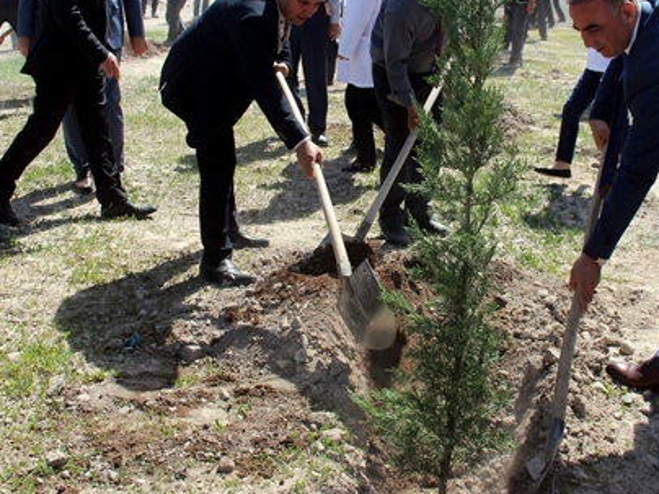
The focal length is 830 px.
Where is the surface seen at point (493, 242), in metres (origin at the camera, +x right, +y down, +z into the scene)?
(0.56, -0.02, 2.77)

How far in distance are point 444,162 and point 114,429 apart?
1.82m

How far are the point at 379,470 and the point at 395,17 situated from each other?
2642 mm

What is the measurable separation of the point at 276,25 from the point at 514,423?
7.46 feet

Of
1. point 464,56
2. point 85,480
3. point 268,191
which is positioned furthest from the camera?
point 268,191

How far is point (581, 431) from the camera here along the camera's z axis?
11.5 ft

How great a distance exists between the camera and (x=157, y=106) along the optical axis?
9.85 m

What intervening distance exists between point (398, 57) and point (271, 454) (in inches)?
100

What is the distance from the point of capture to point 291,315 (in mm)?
4236

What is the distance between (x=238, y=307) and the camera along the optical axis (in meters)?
4.50

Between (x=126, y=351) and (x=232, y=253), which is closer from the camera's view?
(x=126, y=351)

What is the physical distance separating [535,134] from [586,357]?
16.4 feet

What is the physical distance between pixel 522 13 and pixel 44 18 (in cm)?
944

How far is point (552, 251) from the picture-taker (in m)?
5.35

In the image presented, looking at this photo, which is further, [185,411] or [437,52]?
[437,52]

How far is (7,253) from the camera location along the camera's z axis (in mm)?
5340

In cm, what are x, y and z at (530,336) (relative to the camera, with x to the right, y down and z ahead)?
(101, 45, 409)

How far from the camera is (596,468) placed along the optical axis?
332 centimetres

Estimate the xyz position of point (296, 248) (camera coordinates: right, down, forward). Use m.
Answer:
(-0.21, 0.01, 5.35)

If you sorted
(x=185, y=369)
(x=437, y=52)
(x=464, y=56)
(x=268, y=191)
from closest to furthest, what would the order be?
(x=464, y=56) → (x=185, y=369) → (x=437, y=52) → (x=268, y=191)

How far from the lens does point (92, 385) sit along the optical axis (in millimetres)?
3891

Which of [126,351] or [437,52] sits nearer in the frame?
[126,351]

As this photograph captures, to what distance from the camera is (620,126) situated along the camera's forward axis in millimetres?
3683
